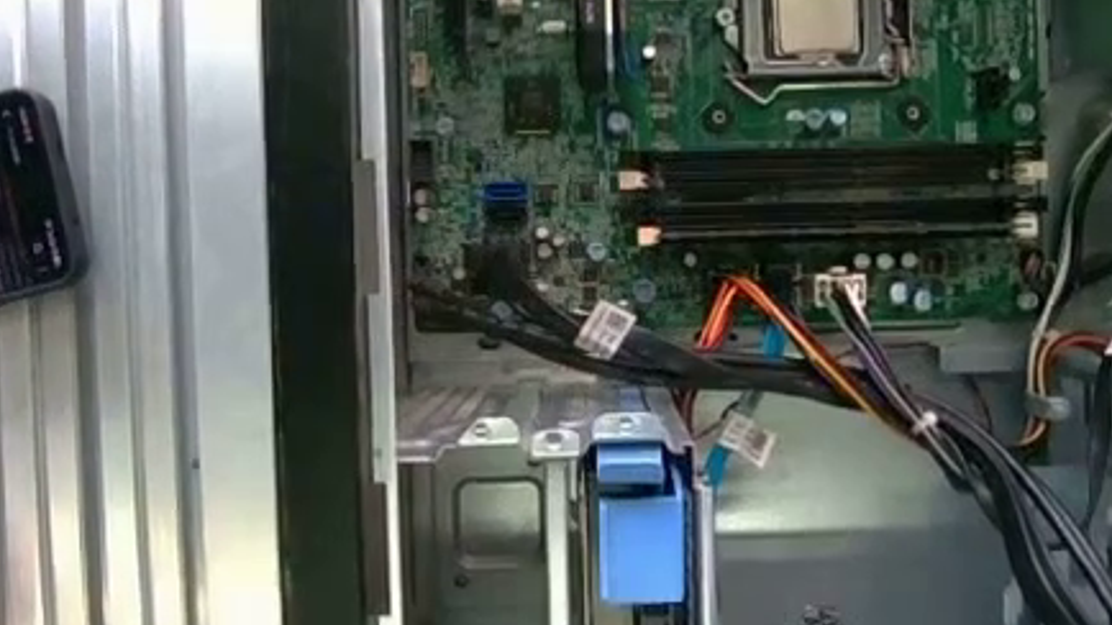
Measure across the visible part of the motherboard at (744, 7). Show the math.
Real span ≈ 24.4 cm
Opposite edges: (404, 15), (1037, 2)
Apparent span = √((1037 − 404)² + (15 − 2)²) = 633 px
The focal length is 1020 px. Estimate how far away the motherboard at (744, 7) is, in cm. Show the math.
Depth = focal length × real span / apparent span = 1020 × 24.4 / 633 = 39.3 cm
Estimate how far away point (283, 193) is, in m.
0.231
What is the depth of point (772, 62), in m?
0.385
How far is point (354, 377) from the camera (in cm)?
23.2
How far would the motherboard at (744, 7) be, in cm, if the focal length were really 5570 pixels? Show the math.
Depth = focal length × real span / apparent span = 5570 × 24.4 / 633 = 214.7 cm
